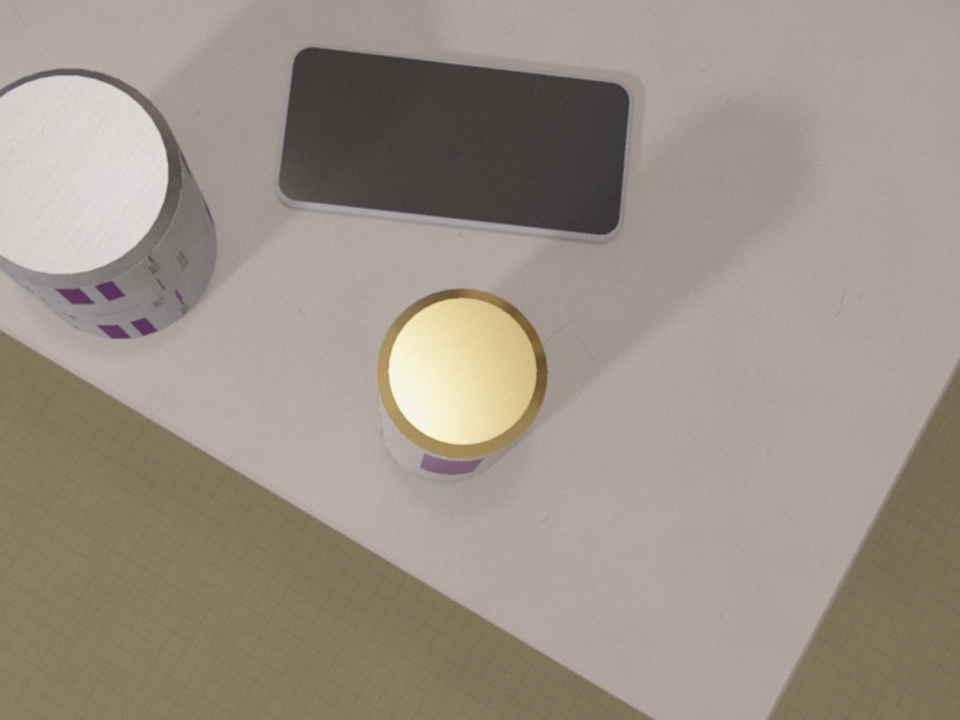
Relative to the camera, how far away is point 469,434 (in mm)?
444

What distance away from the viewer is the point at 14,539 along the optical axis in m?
1.186

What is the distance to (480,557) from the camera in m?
0.572

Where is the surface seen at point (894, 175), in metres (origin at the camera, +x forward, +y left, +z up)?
(0.606, -0.172, 0.077)

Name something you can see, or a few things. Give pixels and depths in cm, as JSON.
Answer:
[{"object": "can", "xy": [99, 205], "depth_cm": 47.1}]

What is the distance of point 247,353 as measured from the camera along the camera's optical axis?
577 millimetres

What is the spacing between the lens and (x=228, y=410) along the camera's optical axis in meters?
0.574

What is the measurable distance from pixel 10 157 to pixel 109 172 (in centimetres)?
3.2

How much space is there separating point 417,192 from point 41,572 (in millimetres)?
727

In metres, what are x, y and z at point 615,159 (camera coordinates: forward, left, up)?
(0.590, -0.055, 0.081)

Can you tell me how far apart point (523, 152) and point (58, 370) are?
726mm

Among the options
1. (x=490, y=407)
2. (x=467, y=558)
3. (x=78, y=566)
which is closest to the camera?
(x=490, y=407)

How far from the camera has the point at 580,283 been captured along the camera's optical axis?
23.24 inches

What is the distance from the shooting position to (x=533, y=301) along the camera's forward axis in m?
0.588

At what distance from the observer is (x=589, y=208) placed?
587 mm

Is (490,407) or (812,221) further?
(812,221)

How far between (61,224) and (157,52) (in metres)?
0.148

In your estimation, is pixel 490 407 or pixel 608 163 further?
pixel 608 163
